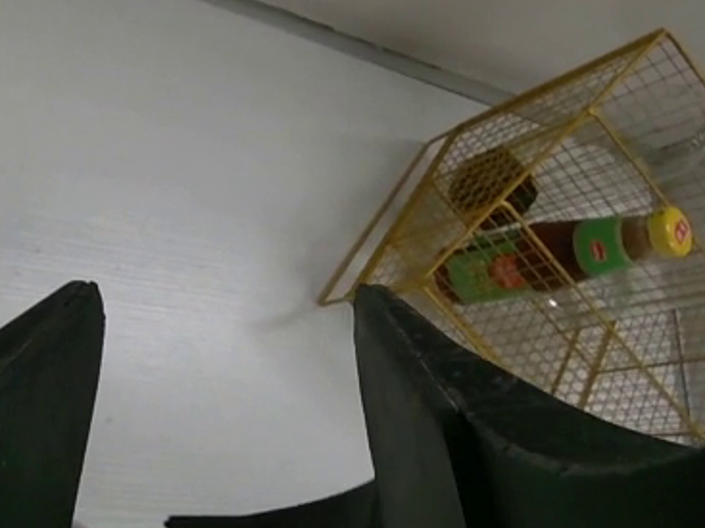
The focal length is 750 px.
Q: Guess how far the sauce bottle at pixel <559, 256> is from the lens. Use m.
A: 0.544 metres
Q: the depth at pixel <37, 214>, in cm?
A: 46.8 centimetres
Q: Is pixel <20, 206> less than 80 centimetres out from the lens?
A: yes
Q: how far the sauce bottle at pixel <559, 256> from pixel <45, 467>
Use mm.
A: 478 millimetres
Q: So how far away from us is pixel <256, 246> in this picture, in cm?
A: 57.0 centimetres
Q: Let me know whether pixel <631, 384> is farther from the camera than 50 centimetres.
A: yes
